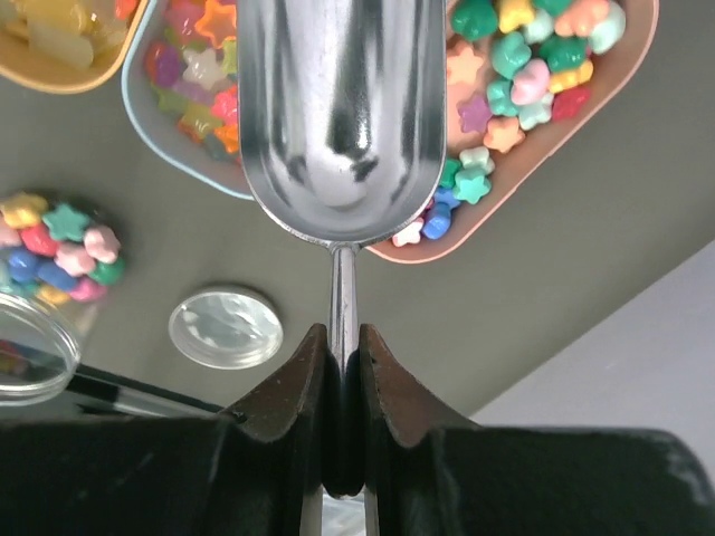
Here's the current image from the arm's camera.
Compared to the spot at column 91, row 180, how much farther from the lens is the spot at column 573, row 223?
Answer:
62 mm.
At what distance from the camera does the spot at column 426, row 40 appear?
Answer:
112 mm.
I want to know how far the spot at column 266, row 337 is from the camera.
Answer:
363 mm.
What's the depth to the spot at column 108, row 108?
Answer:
245 mm.
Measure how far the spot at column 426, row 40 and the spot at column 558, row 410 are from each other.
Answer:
456 mm.
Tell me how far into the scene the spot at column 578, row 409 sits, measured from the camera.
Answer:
450 mm.
